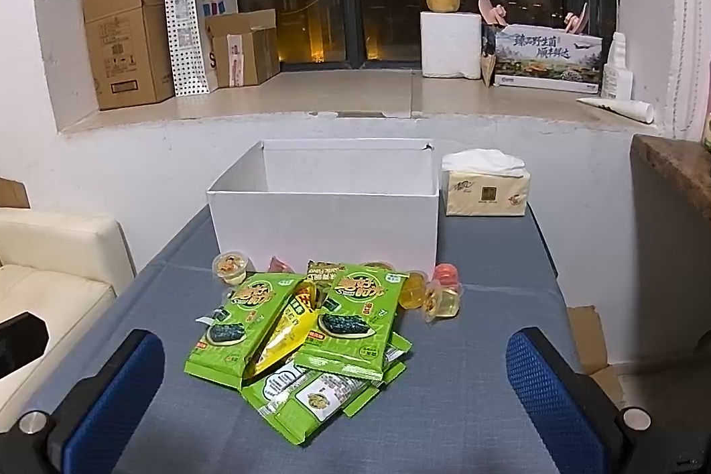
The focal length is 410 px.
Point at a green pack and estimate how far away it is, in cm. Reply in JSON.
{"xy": [240, 326], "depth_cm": 40.0}
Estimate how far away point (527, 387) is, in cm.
9.6
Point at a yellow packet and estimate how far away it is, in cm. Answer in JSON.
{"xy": [296, 320], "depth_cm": 40.1}
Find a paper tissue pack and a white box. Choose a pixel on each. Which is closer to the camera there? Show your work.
Paper tissue pack: at (486, 182), depth ≈ 60.8 cm
White box: at (356, 200), depth ≈ 46.7 cm
Depths: 46.7 < 60.8
Closer: white box
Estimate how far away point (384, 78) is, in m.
1.071
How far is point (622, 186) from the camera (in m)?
0.711
